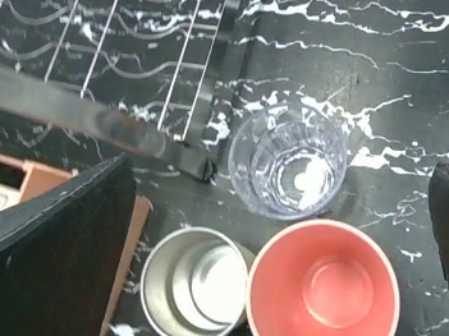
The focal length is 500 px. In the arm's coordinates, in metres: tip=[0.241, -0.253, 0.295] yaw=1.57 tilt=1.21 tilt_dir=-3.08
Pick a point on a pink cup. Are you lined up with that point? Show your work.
Pink cup: pixel (324, 293)
Where the gripper would land, going straight down: (328, 233)
Gap right in the image ≈ -0.013 m
Gap up in the image ≈ -0.035 m
Image right, in the arm's axes = (cos(yaw), sin(yaw)) = (cos(1.57), sin(1.57)) = (0.001, 1.000)
Image up, in the arm's axes = (-sin(yaw), cos(yaw)) = (-1.000, 0.001)
Move = gap right × image right + gap up × image up = -0.013 × (0.001, 1.000) + (-0.035) × (-1.000, 0.001) = (0.035, -0.013) m
Goal = tip + move = (0.241, -0.253) + (0.035, -0.013) = (0.276, -0.266) m
Distance to move = √(0.035² + (-0.013)²) = 0.037 m
Lined up (within 0.02 m)? 0.037 ≥ 0.02, so no
